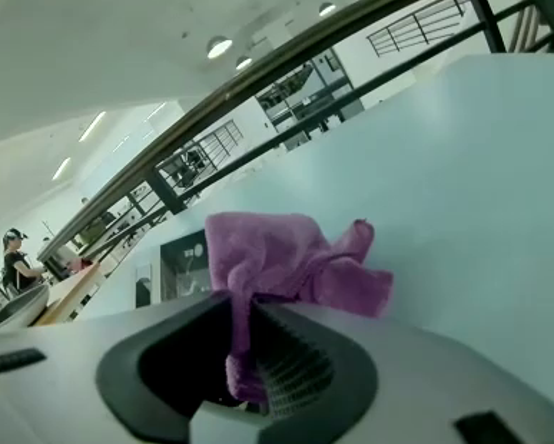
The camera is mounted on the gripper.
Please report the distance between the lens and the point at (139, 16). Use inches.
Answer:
76.1 inches
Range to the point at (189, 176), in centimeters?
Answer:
392.9 centimeters
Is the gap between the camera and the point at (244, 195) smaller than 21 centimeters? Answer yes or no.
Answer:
no
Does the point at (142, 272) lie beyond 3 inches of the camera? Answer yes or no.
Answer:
yes
